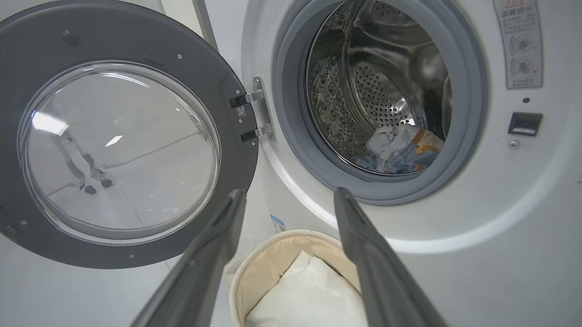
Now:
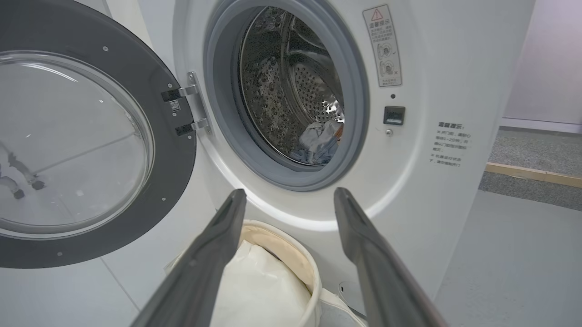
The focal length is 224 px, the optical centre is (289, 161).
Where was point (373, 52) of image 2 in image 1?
[502, 46]
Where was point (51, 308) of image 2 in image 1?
[117, 301]
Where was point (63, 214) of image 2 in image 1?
[137, 218]
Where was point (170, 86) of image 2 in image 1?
[237, 92]
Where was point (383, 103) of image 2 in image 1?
[510, 109]
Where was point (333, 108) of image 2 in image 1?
[399, 109]
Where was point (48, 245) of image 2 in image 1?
[123, 247]
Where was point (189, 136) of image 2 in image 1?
[253, 142]
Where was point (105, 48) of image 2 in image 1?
[179, 55]
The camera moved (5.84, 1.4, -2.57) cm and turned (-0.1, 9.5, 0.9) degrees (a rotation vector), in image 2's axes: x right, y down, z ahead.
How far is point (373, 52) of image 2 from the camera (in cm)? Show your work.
In image 1: (502, 46)
Lens distortion: too large to triangulate
Depth ≈ 22.9 cm
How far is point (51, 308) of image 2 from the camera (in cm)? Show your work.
In image 1: (117, 301)
Lens distortion: too large to triangulate
Depth ≈ 55.0 cm
